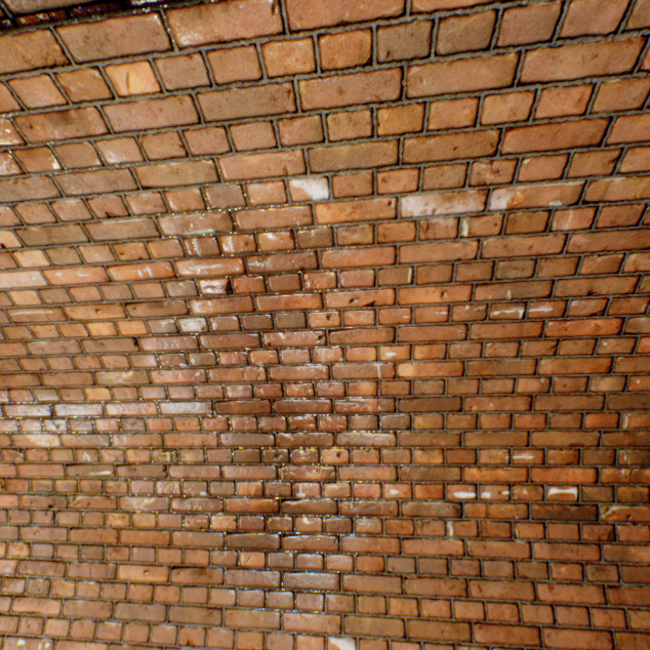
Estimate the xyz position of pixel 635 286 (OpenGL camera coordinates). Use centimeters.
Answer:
(123, 15, -130)

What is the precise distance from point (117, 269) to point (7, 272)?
0.53 metres

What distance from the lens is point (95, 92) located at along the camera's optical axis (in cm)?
100

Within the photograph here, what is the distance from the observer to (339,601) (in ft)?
5.49

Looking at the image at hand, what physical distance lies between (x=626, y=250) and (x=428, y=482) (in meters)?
1.31

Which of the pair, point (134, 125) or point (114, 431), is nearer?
point (134, 125)

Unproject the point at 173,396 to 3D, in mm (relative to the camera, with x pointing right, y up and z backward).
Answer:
(-794, -374, -1725)

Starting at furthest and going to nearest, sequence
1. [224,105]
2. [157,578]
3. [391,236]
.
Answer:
1. [157,578]
2. [391,236]
3. [224,105]

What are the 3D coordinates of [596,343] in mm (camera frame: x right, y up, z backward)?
(1175, -82, -1418)

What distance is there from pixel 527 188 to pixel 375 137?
21.8 inches

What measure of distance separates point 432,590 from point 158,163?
224 cm

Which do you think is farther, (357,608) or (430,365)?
(357,608)

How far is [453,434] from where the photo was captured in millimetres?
1612

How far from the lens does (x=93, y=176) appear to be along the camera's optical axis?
1194 mm

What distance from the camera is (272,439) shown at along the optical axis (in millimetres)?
1725

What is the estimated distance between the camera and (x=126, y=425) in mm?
1802

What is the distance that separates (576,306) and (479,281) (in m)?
0.43

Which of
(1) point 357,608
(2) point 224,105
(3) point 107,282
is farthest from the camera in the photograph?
(1) point 357,608

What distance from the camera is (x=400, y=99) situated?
98cm

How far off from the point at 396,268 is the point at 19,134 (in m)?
1.39

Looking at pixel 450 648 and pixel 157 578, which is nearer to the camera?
pixel 450 648

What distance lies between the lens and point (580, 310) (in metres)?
1.36

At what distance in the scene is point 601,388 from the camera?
1.48 meters
